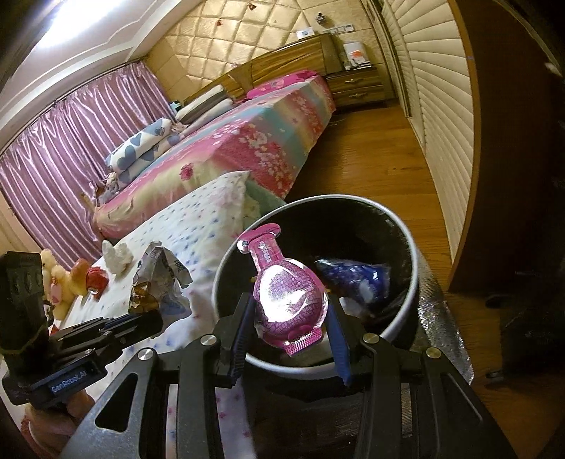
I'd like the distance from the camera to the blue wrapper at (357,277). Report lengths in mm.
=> 222
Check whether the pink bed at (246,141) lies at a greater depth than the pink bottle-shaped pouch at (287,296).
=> yes
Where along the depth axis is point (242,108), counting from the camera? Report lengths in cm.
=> 124.7
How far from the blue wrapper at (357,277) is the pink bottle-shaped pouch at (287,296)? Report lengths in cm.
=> 14.4
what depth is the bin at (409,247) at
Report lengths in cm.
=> 15.1
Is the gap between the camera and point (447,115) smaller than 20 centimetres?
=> no
